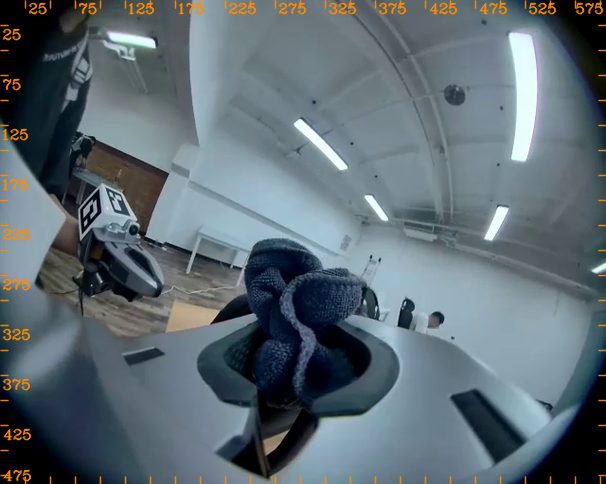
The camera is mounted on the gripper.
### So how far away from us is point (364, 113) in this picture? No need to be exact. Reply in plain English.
1.7 m, roughly.

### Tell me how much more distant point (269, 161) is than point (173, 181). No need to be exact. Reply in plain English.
About 0.9 m further away.

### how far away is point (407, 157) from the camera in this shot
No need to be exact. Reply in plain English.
About 2.1 m.

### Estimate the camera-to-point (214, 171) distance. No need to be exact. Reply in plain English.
2.6 m.

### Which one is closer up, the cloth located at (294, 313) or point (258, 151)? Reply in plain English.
The cloth located at (294, 313), it seems.

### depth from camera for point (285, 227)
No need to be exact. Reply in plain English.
It's 3.8 m away.

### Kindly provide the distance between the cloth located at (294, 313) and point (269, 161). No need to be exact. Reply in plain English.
About 3.7 m apart.

